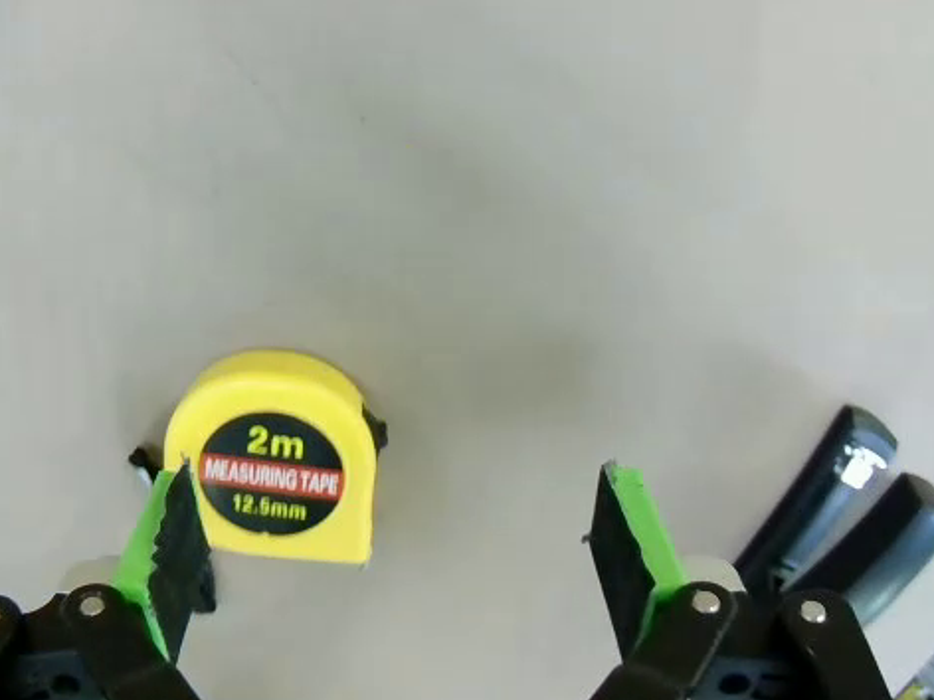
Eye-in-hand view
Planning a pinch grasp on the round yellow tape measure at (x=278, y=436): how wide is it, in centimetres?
5.6 cm
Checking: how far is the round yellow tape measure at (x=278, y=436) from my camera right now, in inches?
7.2 in
